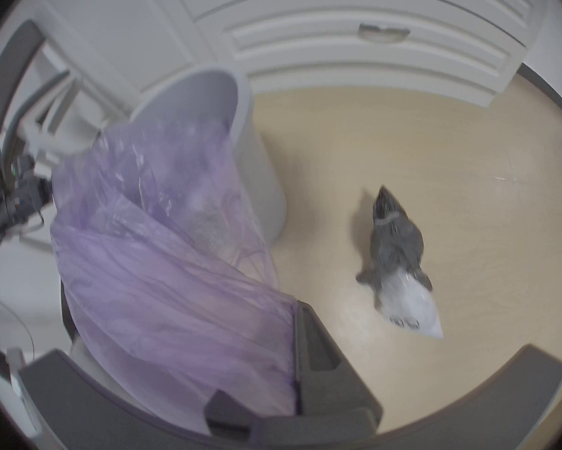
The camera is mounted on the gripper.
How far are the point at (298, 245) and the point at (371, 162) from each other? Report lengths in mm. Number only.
224
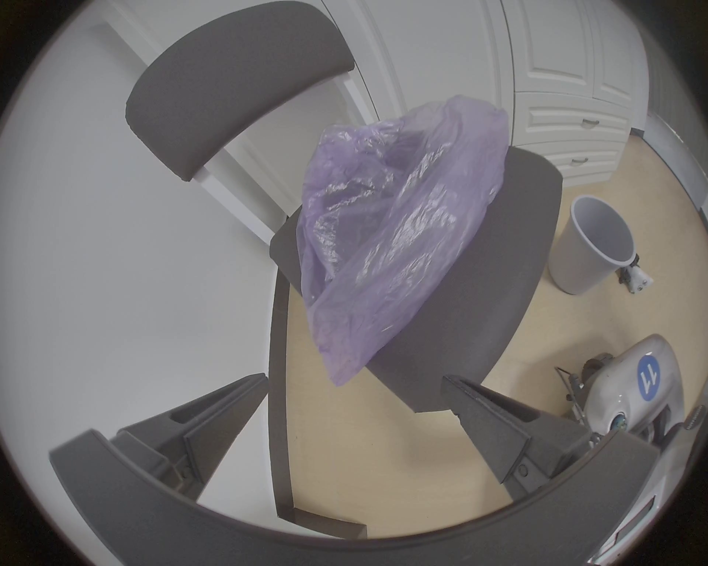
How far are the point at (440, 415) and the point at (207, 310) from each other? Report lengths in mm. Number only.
761
